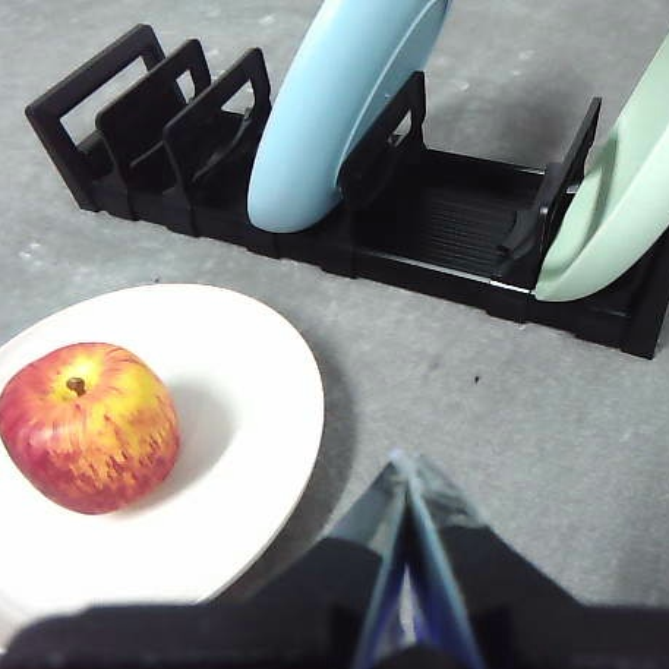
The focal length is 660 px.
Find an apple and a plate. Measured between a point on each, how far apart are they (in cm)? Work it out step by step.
Apple: pixel (85, 416), depth ~ 27.0 cm
Plate: pixel (18, 559), depth ~ 30.0 cm
Gap in the image plane ~ 8.2 cm
Depth gap = 30.0 - 27.0 = 3.0 cm
Straight-line distance = sqrt(gap in the image plane**2 + depth gap**2) = sqrt(8.2**2 + 3.0**2) = 8.7 cm
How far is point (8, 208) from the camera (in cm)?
48.1
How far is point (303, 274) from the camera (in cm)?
41.1
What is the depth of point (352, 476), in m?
0.321
